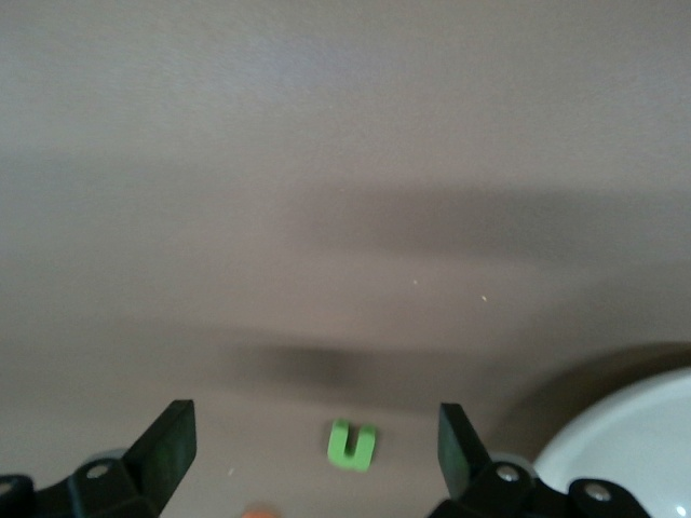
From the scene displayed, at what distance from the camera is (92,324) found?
21.8 cm

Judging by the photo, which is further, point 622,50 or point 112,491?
point 622,50

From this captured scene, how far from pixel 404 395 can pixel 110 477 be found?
14.3cm

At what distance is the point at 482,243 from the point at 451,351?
0.056 meters

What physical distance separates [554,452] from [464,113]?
0.157m

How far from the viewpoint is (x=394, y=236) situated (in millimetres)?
194

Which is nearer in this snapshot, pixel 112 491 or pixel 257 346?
pixel 112 491

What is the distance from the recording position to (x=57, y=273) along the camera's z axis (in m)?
0.212

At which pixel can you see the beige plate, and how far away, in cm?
[636,433], 20.1 cm

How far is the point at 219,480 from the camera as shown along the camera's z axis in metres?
0.239

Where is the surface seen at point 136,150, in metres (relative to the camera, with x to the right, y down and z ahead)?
(-0.098, -0.051, 0.193)

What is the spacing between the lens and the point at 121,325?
0.217 m

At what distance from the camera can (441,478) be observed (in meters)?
0.226

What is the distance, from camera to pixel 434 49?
0.564 ft

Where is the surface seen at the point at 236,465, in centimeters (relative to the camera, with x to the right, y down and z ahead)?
(-6.3, 11.6, 23.5)

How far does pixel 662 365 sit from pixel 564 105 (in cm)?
13.3

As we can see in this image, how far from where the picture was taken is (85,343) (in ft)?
0.728

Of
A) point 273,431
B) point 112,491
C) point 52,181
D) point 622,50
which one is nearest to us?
point 112,491
